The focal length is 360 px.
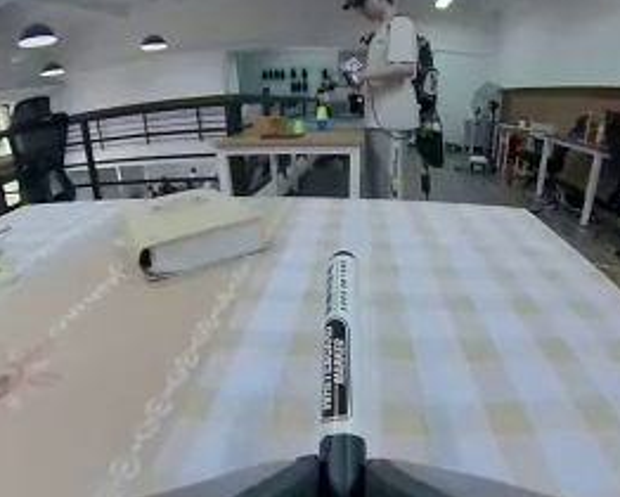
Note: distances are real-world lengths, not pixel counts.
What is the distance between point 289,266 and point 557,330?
29.6 cm

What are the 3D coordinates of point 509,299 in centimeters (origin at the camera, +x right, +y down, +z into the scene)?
(20.8, 5.0, 33.6)

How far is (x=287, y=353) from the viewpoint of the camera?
0.278m

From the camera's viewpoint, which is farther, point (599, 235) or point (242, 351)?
point (599, 235)

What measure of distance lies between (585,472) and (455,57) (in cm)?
599.6

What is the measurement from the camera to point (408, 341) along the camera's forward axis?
0.931 ft

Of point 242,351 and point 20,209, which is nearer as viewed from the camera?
point 242,351

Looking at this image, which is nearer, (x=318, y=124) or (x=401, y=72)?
(x=401, y=72)

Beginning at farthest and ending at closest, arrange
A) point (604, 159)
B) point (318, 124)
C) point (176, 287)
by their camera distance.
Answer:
point (604, 159) > point (318, 124) > point (176, 287)

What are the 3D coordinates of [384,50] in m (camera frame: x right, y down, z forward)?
(0.430, -1.203, 2.013)

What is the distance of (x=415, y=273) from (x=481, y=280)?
3.02 inches

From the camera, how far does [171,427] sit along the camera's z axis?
0.210 m

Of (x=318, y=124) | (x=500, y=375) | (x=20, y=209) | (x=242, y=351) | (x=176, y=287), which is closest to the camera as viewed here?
(x=500, y=375)

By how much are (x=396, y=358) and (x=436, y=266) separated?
0.595ft

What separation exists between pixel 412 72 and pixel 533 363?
214.0 centimetres

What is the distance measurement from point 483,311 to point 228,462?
0.264 m

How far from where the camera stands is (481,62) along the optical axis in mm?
4808

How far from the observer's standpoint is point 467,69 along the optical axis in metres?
4.901

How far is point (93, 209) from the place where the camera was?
72.6 cm

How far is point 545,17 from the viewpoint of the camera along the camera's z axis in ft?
12.324

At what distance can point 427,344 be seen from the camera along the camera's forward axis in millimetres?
279

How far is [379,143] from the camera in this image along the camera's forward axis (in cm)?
220.6

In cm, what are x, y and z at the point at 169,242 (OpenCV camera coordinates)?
(-16.2, -0.8, 40.1)
